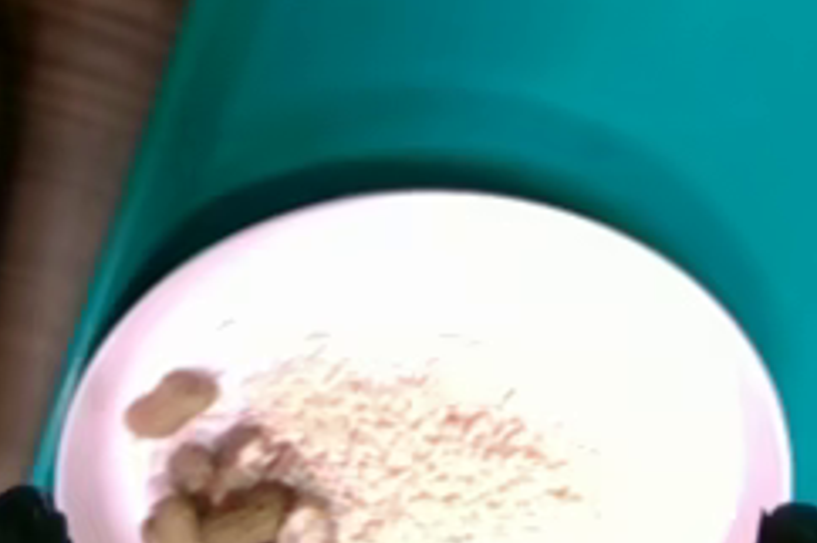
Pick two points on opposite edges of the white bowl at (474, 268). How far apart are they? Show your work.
Actual size ≈ 18.4 cm
Edge pixels: (59, 477), (788, 477)
Size in the image = 788 − 59 = 729 px
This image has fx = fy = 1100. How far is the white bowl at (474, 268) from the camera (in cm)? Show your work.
Depth = focal length × actual size / size in the image = 1100 × 18.4 / 729 = 27.8 cm
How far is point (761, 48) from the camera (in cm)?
25.4
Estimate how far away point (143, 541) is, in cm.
29.1
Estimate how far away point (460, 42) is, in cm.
25.1
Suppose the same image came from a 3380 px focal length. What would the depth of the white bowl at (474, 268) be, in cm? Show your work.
Depth = focal length × actual size / size in the image = 3380 × 18.4 / 729 = 85.3 cm
